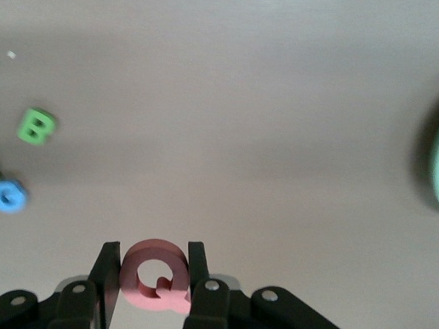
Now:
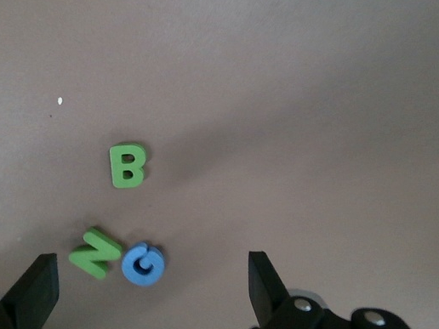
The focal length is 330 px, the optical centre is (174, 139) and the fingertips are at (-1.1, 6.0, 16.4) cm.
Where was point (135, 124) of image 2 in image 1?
[58, 103]
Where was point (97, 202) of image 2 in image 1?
out of view
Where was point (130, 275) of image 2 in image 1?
out of view
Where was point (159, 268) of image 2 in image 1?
[18, 205]
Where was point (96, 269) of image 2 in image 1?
out of view
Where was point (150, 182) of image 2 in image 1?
[45, 146]
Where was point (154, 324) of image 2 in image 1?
out of view
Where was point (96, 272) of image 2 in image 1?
out of view
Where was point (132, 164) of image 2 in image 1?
[39, 129]
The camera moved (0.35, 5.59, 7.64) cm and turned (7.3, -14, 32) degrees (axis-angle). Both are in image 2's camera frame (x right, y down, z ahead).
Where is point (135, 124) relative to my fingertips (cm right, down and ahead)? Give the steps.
In image 1: (58, 103)
Lens distortion: small
With the camera's turn undone = (58, 103) rotated by (-7.3, 14, -32) degrees = (149, 186)
Shift in y = 186 - 124 = 62 px
Pixels from centre = 186 - 139 = 47 px
Depth = (focal length * move down - pixels from centre * move ahead) / shift = (330 * 5.59 - 47 * 7.64) / 62 = (1844.7 - 359.08) / 62 = 1485.62 / 62 = 24.0 cm
Right of the camera = (x - centre x) * depth / focal length = (135 - 174) * 24.0 / 330 = -2.8 cm
Down from the camera = (y - centre y) * depth / focal length = (124 - 139) * 24.0 / 330 = -1.1 cm
From the fingertips = (right, down, depth) - fingertips = (-2.8, -1.1, 24.0) - (-1.1, 6.0, 16.4) = (-1.7, -7.1, 7.6) cm
Between the fingers? no
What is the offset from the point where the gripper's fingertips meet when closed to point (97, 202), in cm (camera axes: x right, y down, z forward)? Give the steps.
In image 1: out of view, so can't triangulate
Depth by eye: about 24.7 cm
Right of the camera = (x - centre x) * depth / focal length = (97 - 174) * 24.7 / 330 = -5.8 cm
Down from the camera = (y - centre y) * depth / focal length = (202 - 139) * 24.7 / 330 = 4.7 cm
From the fingertips = (right, down, depth) - fingertips = (-5.8, 4.7, 24.7) - (-1.1, 6.0, 16.4) = (-4.7, -1.3, 8.3) cm
Between the fingers? no
